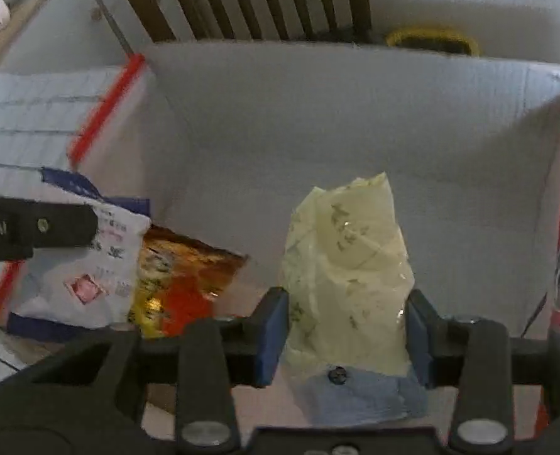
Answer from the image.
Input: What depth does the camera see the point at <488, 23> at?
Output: 95.9 centimetres or so.
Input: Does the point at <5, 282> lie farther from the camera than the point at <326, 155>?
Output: no
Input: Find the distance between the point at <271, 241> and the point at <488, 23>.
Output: 94.7 centimetres
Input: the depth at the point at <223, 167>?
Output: Roughly 36.0 centimetres from the viewpoint.
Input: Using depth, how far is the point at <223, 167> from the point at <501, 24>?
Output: approx 92.4 centimetres
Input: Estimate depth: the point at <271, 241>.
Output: It's about 31.8 centimetres away.
